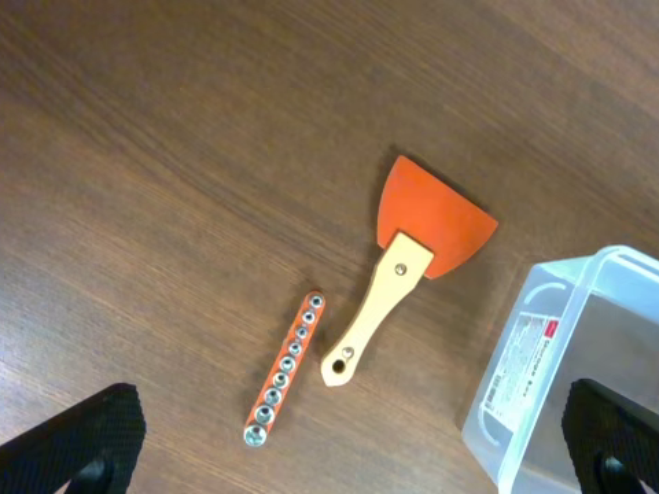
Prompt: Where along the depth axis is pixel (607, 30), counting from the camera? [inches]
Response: 15

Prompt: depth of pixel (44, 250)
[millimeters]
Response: 341

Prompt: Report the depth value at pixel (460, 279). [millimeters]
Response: 366

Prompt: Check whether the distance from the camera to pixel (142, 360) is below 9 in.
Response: no

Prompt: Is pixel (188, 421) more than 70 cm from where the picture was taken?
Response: no

